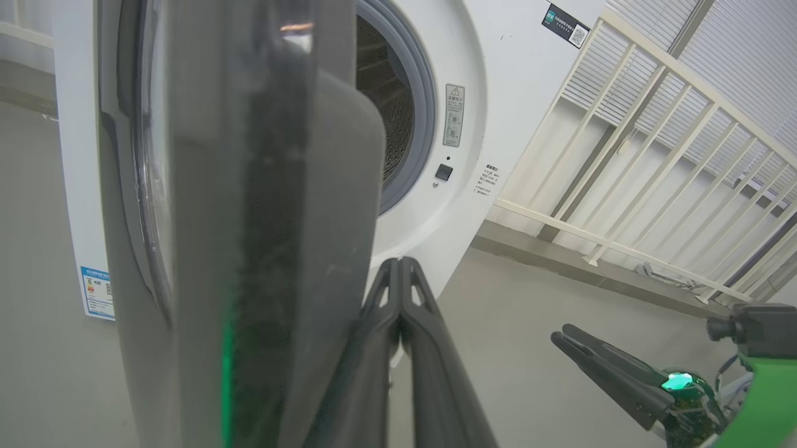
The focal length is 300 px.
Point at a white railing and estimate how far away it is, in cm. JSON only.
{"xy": [726, 254], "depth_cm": 164.1}
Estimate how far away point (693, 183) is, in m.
1.411
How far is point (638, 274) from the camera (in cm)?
168.3
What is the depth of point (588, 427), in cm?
81.1
